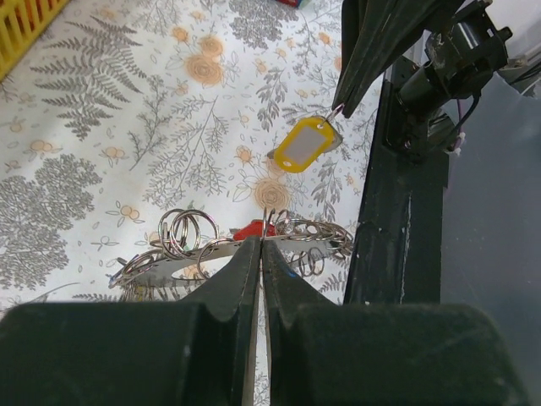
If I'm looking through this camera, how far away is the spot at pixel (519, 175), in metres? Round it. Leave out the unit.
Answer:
0.55
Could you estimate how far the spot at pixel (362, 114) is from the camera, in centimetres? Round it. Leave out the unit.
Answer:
46
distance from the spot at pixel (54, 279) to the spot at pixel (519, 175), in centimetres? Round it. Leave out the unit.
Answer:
67
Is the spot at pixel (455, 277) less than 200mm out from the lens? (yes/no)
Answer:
no
